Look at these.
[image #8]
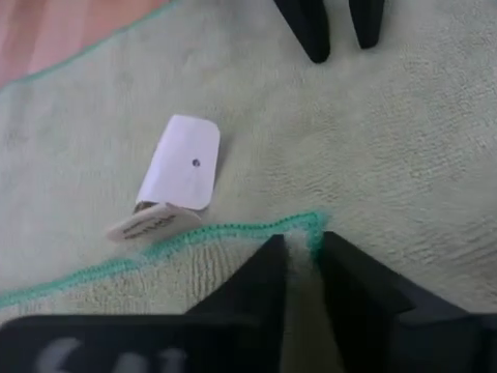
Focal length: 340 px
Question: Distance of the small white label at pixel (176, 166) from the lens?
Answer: 124 mm

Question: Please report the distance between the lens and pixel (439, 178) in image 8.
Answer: 99 mm

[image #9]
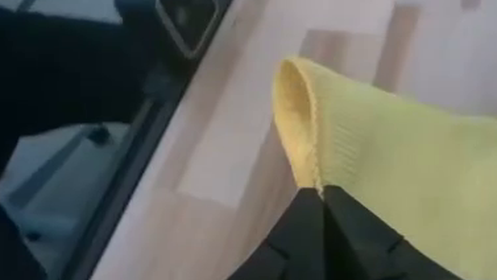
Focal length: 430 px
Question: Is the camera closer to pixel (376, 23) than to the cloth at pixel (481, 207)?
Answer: No

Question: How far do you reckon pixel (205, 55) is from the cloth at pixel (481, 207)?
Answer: 160 mm

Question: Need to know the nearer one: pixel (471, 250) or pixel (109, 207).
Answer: Pixel (471, 250)

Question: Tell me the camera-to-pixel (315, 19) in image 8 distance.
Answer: 125 mm

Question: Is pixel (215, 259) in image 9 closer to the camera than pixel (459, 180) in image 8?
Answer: No

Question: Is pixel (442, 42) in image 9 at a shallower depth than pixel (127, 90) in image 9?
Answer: Yes

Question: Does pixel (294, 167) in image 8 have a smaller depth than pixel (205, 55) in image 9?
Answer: Yes

